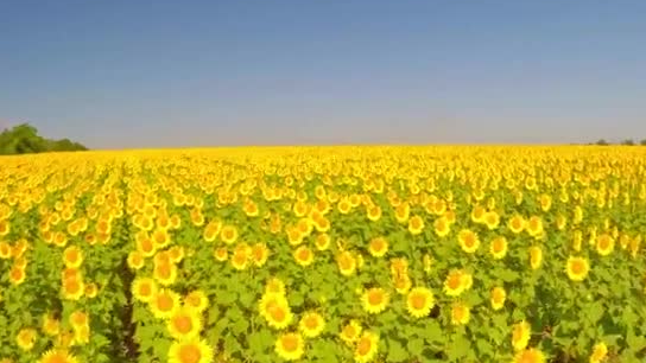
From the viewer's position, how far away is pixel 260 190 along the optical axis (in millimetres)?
15107

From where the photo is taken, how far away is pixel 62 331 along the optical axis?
16.0 ft

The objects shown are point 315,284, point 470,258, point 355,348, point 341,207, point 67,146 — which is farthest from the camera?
point 67,146

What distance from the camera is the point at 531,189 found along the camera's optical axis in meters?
14.7

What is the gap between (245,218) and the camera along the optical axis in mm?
11022

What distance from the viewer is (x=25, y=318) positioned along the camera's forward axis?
19.7 feet

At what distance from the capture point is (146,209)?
10.7 meters

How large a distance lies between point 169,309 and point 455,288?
2.46 m

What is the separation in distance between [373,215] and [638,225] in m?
4.35

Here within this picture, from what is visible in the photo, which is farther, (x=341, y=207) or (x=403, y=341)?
(x=341, y=207)

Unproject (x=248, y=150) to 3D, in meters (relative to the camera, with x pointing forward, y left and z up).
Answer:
(46.01, 5.15, 2.18)

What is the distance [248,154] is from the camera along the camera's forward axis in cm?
3736

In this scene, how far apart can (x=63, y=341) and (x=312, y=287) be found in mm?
2743

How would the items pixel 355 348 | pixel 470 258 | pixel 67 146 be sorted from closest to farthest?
1. pixel 355 348
2. pixel 470 258
3. pixel 67 146

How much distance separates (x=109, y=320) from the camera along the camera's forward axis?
23.5ft

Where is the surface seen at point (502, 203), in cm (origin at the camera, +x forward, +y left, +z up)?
(1362, -372, -45)

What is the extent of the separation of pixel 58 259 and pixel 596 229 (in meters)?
7.33

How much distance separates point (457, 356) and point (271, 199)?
8.19 meters

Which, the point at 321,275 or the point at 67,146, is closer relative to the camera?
the point at 321,275

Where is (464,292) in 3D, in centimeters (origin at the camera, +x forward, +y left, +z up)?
(629, -136, -106)

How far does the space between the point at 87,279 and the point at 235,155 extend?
2900cm

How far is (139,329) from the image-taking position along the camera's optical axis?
508 centimetres

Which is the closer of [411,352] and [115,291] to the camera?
[411,352]
